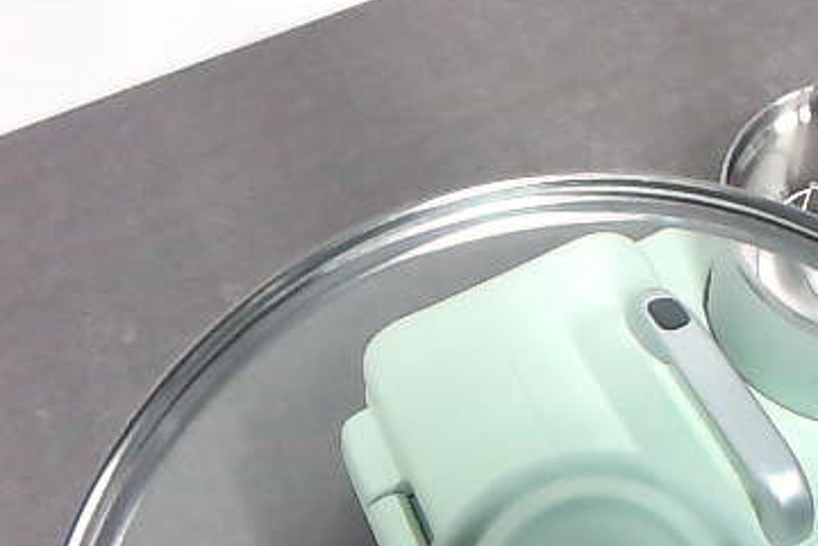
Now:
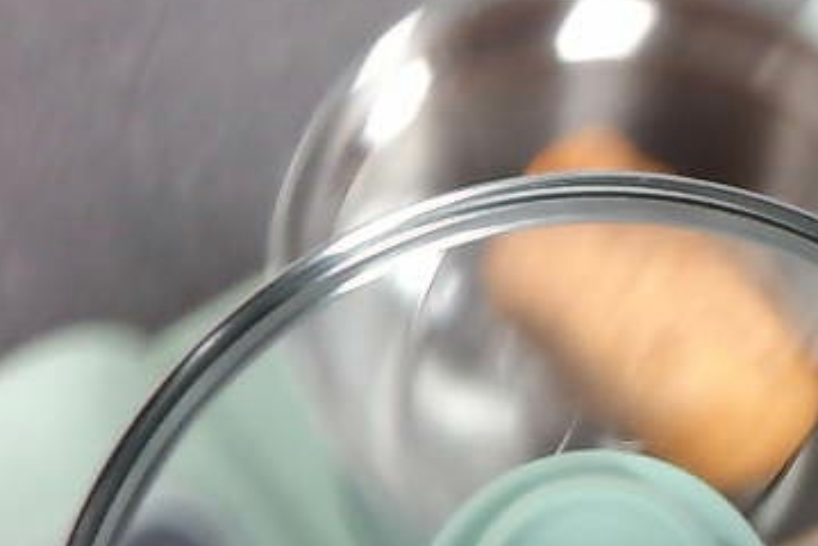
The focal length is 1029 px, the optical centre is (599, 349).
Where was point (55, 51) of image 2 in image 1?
[548, 96]
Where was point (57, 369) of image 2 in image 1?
[592, 243]
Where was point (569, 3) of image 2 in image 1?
out of view
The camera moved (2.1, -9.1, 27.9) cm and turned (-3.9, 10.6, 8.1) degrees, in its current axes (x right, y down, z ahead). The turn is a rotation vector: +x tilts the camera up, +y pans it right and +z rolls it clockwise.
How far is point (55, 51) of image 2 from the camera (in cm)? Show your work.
Same point in image 1: (548, 96)
Lens distortion: small
Without the rotation = (548, 96) rotated by (3.9, -10.6, -8.1) degrees = (308, 36)
Parallax in x = 308 − 55 = 253 px
Pixels from centre = 308 − 599 = -291 px
Depth = (focal length × move right − pixels from centre × move ahead) ÷ parallax = (1029 × 2.1 − (-291) × 27.9) ÷ 253 = (2160.9 − (-8118.9)) ÷ 253 = 10279.8 ÷ 253 = 40.6 cm
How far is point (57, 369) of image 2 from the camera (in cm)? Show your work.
Same point in image 1: (592, 243)
Lens distortion: small
Without the rotation = (592, 243) rotated by (3.9, -10.6, -8.1) degrees = (378, 185)
Parallax in x = 378 − 57 = 321 px
Pixels from centre = 378 − 599 = -221 px
Depth = (focal length × move right − pixels from centre × move ahead) ÷ parallax = (1029 × 2.1 − (-221) × 27.9) ÷ 321 = (2160.9 − (-6165.9)) ÷ 321 = 8326.8 ÷ 321 = 25.9 cm
